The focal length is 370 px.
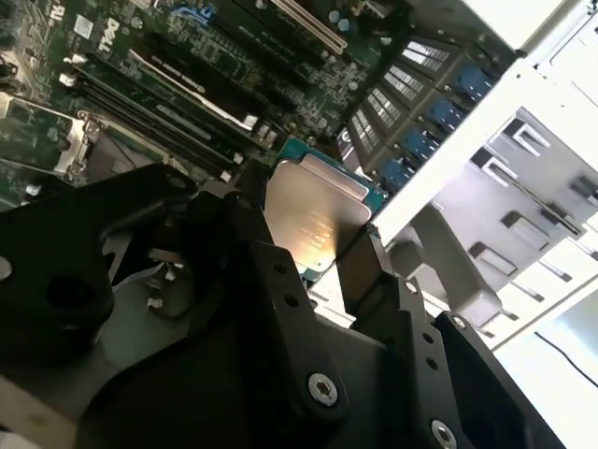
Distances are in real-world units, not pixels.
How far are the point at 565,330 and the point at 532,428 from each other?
54.8 cm

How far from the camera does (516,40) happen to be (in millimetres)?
157

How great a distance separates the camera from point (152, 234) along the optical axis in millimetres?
99

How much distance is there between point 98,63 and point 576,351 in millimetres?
691

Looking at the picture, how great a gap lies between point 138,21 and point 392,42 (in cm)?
19.6

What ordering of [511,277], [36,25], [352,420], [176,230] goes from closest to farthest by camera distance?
[352,420] → [176,230] → [36,25] → [511,277]

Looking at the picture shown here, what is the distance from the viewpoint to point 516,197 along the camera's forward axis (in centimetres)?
37.9

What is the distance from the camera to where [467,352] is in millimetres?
101

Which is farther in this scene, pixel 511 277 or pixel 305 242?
pixel 511 277

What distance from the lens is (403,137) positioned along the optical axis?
8.39 inches

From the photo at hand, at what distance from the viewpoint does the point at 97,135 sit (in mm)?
322

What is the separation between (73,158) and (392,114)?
0.911ft

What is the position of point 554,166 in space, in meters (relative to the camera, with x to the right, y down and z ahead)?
(0.253, -0.057, 0.361)

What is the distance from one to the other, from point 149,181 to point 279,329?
5.6 cm

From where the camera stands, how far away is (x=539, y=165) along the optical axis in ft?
1.184

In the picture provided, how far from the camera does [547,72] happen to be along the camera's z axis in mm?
160

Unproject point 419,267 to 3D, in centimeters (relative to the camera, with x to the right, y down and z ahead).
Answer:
(12.3, 4.4, 37.6)

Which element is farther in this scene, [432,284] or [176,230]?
[432,284]

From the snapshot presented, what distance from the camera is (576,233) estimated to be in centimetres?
37.3

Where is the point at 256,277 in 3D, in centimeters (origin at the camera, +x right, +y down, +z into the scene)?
(-0.9, 1.2, 8.0)

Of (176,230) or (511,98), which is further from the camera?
(511,98)

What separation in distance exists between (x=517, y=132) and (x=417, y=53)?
0.132 meters

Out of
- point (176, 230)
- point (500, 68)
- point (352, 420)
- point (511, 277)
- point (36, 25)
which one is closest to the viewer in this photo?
point (352, 420)
